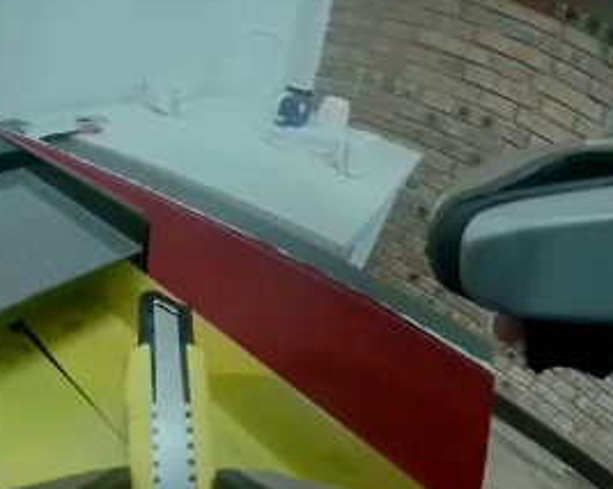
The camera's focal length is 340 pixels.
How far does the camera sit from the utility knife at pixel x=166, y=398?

9.6 centimeters.

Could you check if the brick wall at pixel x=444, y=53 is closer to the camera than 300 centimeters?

Yes.

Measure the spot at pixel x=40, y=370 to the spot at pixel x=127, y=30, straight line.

It's about 81.7 centimeters.

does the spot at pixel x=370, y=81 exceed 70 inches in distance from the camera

No.

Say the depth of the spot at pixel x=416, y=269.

138.0 centimeters, roughly.

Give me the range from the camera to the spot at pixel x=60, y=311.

16.9 centimeters from the camera.

